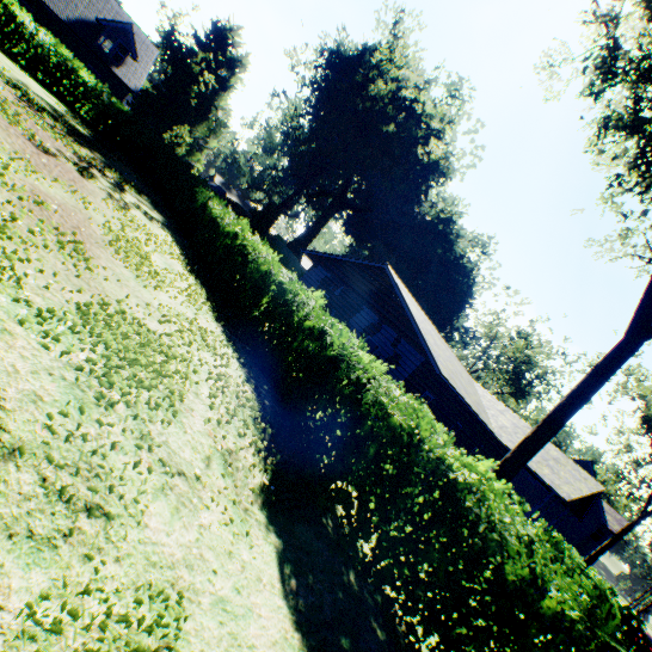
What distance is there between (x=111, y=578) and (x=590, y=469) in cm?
5712

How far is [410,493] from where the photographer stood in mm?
6711

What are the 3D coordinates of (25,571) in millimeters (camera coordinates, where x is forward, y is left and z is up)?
(3014, 2564, -2093)

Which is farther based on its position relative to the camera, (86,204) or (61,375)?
(86,204)

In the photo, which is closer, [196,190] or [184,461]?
[184,461]

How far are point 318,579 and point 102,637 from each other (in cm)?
397

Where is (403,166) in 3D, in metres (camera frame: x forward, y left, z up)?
(38.01, -7.27, 15.22)

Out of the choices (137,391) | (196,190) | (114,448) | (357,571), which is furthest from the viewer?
(196,190)

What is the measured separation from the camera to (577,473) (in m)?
23.3

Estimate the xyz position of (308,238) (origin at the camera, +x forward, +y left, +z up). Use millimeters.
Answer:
(56386, 2668, 12700)

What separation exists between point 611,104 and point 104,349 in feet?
80.4

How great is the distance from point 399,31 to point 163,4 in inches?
1402

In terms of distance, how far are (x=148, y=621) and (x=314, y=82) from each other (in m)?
56.2

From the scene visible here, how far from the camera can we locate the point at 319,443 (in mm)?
8381

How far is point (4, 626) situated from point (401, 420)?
6.49 meters

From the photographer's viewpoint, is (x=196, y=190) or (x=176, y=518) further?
(x=196, y=190)

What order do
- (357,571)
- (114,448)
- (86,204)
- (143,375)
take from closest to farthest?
(114,448) < (143,375) < (357,571) < (86,204)

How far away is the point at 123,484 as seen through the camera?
406 cm

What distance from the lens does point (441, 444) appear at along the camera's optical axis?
7.26 meters

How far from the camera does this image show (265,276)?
501 inches

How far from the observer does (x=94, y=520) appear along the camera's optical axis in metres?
3.67

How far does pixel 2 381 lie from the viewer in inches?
141

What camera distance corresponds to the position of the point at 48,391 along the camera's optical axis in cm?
393
